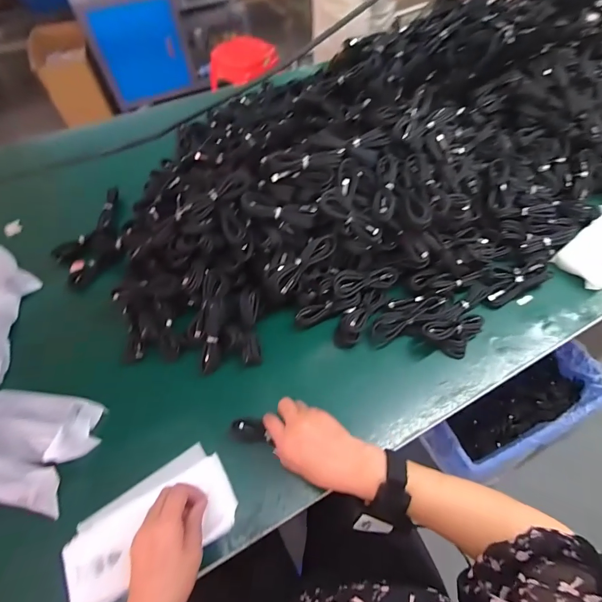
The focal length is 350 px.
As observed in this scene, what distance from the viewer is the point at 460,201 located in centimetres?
53.7

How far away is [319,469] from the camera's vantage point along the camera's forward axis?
1.344 feet

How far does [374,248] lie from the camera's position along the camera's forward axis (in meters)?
0.578

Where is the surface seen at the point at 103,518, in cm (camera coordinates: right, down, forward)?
(-23.7, 26.0, 44.4)

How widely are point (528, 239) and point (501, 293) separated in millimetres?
132

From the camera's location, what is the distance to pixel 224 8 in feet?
6.642

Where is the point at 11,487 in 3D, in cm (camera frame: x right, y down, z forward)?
(-33.7, 21.7, 43.3)

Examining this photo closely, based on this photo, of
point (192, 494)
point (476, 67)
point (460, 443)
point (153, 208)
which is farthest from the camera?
point (460, 443)

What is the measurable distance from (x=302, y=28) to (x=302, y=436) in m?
2.481

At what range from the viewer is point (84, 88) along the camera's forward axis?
6.381 ft

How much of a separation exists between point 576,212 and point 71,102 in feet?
7.803

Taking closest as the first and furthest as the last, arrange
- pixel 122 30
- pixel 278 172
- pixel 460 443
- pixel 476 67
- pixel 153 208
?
pixel 278 172 → pixel 153 208 → pixel 476 67 → pixel 460 443 → pixel 122 30

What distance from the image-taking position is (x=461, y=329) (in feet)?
1.748

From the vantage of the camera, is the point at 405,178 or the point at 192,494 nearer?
the point at 192,494

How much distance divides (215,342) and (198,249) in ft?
0.488

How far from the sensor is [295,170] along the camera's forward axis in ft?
1.727

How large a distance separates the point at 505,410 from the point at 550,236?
60.8 centimetres

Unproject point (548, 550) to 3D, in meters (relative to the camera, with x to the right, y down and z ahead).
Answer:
(0.222, 0.223, 0.323)

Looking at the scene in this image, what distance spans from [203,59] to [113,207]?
187.6 cm

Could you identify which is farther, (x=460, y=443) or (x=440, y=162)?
(x=460, y=443)

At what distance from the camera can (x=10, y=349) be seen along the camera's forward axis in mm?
563

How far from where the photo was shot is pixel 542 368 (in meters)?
1.056

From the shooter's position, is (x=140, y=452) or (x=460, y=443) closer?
(x=140, y=452)
